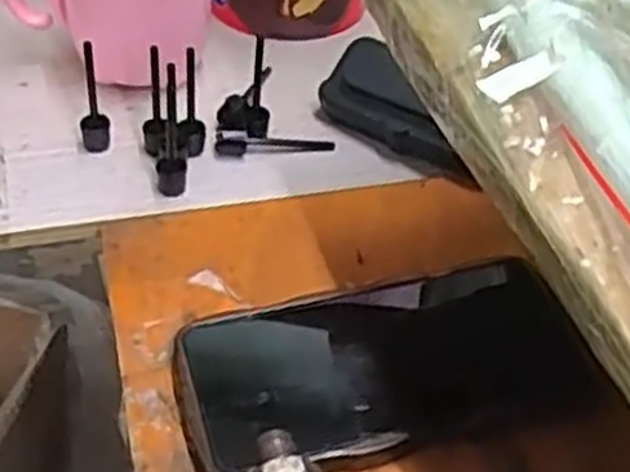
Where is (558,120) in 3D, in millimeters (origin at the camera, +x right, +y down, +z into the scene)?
(76, -36, 294)

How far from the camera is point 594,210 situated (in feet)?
0.888

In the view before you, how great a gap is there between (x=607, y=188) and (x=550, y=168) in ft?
0.069

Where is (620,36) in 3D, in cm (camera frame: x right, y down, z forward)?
(10.4, -6.8, 32.0)

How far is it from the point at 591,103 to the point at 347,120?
0.230m

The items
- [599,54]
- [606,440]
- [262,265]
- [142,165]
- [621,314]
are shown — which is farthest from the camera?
[142,165]

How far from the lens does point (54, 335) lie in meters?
0.754

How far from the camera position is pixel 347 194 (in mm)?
482

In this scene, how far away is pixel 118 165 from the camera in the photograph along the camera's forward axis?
1.619 ft

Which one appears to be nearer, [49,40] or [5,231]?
[5,231]

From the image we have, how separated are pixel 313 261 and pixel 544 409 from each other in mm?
127

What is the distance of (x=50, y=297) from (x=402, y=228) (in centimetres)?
43.4

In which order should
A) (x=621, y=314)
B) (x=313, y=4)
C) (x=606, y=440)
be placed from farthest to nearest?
(x=313, y=4)
(x=606, y=440)
(x=621, y=314)

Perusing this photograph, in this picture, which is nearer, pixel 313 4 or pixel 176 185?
pixel 176 185

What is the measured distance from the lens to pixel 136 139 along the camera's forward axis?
0.506 metres

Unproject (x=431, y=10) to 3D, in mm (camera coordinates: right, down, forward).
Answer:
(43, -83, 344)

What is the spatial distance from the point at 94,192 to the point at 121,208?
19 mm

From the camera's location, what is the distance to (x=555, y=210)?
276mm

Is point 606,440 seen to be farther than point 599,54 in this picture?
Yes

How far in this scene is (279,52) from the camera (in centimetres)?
57.5

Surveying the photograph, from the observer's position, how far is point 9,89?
1.719ft

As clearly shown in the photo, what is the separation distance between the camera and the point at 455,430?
0.377 metres

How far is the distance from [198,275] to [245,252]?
0.026 m
